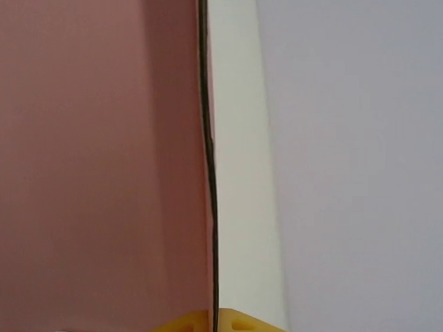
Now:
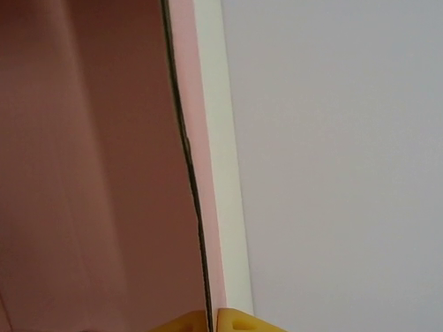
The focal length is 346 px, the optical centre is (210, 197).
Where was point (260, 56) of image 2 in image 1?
[296, 60]
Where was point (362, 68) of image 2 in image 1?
[405, 69]
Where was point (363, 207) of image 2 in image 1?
[407, 220]
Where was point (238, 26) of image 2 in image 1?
[274, 31]
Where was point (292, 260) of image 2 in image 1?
[329, 275]
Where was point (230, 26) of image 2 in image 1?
[266, 33]
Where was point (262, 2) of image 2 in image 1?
[298, 6]
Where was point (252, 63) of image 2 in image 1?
[288, 68]
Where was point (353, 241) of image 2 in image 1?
[396, 258]
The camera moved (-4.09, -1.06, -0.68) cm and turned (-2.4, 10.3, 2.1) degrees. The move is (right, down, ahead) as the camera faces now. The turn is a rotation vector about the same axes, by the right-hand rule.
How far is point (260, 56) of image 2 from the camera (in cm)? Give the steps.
Same point in image 1: (296, 60)
Lens distortion: small
Corrected for the turn = (296, 60) rotated by (2.4, -10.3, -2.1) degrees = (228, 45)
Disparity in x = 228 - 260 = -32 px
Pixels from centre = 228 - 210 = 18 px
Depth = (focal length * move right - pixels from centre * move ahead) / disparity = (346 * (-4.09) - 18 * (-0.68)) / (-32) = (-1415.14 - (-12.24)) / (-32) = -1402.9 / (-32) = 43.8 cm
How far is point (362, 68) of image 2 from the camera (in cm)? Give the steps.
Same point in image 1: (405, 69)
Lens distortion: small
Corrected for the turn = (405, 69) rotated by (2.4, -10.3, -2.1) degrees = (328, 57)
Disparity in x = 328 - 362 = -34 px
Pixels from centre = 328 - 210 = 118 px
Depth = (focal length * move right - pixels from centre * move ahead) / disparity = (346 * (-4.09) - 118 * (-0.68)) / (-34) = (-1415.14 - (-80.24)) / (-34) = -1334.9 / (-34) = 39.3 cm
